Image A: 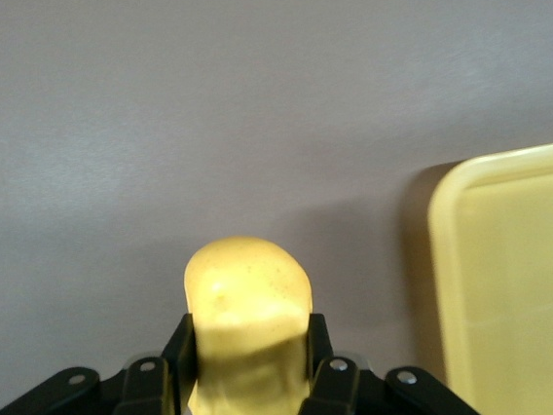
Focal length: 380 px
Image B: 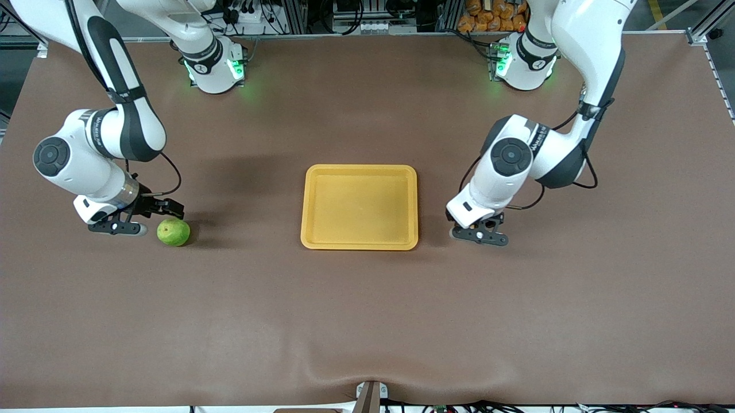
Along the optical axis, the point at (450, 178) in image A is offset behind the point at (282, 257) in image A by 7.8 cm.
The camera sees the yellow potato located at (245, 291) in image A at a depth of 14.0 cm.
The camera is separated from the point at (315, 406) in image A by 9.0 cm.
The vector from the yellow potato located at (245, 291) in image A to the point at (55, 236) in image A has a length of 19.1 cm.
